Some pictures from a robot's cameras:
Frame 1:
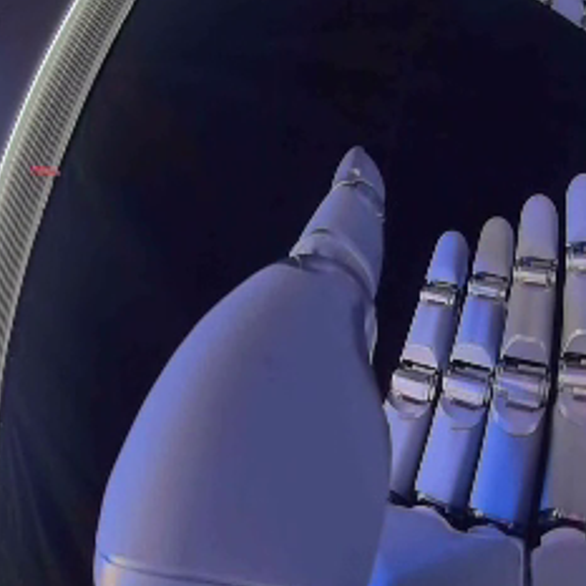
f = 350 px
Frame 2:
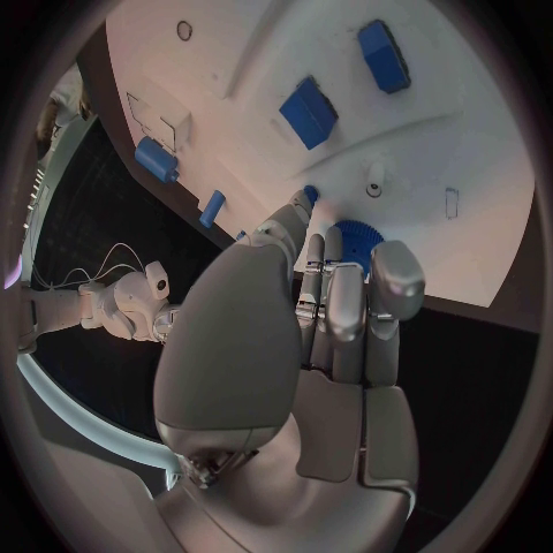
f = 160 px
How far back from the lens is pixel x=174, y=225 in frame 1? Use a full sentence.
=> From the lens, pixel x=174, y=225 in frame 1 is about 77.2 centimetres away.
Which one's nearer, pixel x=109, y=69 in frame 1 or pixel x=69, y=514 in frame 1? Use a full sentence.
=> Of pixel x=109, y=69 in frame 1 and pixel x=69, y=514 in frame 1, the lower depth value goes to pixel x=69, y=514 in frame 1.
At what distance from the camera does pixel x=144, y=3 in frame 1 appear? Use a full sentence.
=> From the look of it, pixel x=144, y=3 in frame 1 is 106.5 centimetres from the camera.
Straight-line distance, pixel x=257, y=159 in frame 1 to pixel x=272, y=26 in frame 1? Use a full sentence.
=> A straight line from pixel x=257, y=159 in frame 1 to pixel x=272, y=26 in frame 1 would be 33.2 centimetres long.
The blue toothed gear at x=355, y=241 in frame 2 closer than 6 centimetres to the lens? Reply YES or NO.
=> NO.
